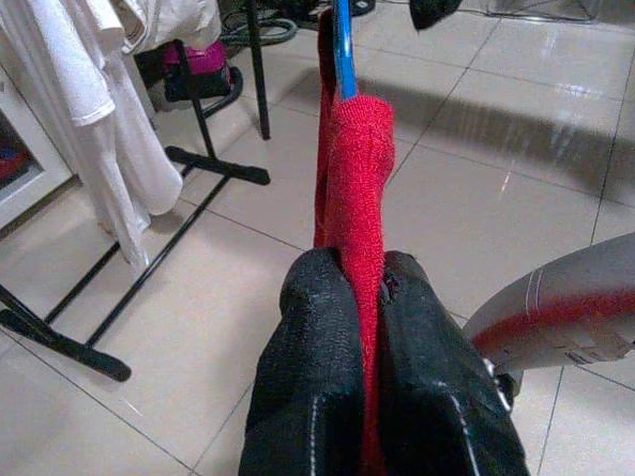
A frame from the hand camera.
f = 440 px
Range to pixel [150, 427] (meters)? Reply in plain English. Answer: The estimated depth of pixel [150, 427] from the camera is 0.848 m.
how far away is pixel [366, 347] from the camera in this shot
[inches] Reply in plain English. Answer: Measured from the camera, pixel [366, 347] is 2.7 in away.
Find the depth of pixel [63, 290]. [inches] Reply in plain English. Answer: Seen from the camera, pixel [63, 290] lies at a depth of 41.4 in.
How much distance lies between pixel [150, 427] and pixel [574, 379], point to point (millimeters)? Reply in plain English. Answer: The actual distance between pixel [150, 427] and pixel [574, 379] is close to 845 mm.
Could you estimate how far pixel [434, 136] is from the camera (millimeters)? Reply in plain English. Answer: Pixel [434, 136] sits 1361 mm from the camera.
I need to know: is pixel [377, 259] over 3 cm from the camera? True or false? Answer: true
